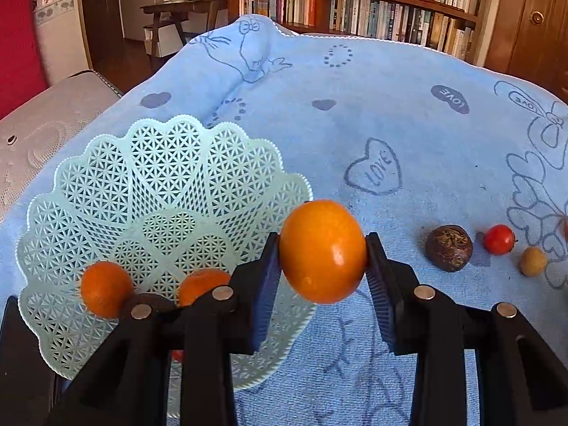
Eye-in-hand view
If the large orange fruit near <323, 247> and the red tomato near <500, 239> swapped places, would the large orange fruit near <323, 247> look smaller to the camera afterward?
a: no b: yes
b
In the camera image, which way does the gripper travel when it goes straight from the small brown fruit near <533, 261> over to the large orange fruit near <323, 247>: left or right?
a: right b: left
b
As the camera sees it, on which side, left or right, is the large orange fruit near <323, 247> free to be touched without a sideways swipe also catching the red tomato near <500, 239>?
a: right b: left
b
